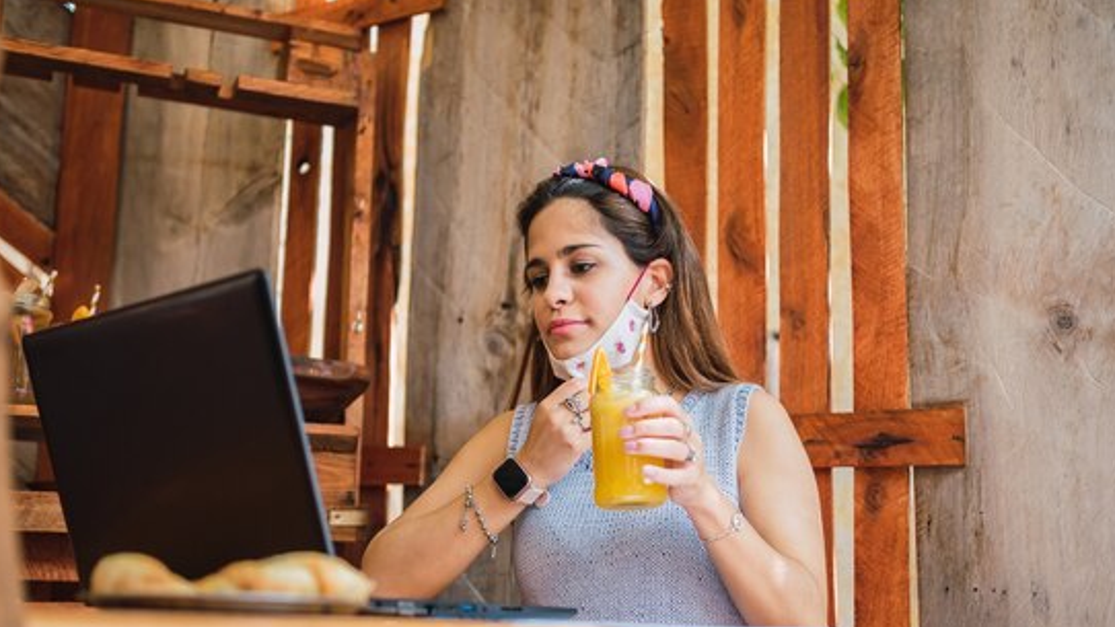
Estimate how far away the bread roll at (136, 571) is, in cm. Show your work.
Opposite edges: (89, 585), (195, 585)
True span ≈ 7.9 cm
Span in the image = 195 − 89 = 106 px
Focal length ≈ 1240 px
Depth = focal length × true span / span in the image = 1240 × 7.9 / 106 = 92.4 cm
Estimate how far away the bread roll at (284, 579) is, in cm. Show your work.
Opposite edges: (193, 582), (371, 598)
True span ≈ 13.4 cm
Span in the image = √((371 − 193)² + (598 − 582)²) = 179 px
Depth = focal length × true span / span in the image = 1240 × 13.4 / 179 = 92.8 cm
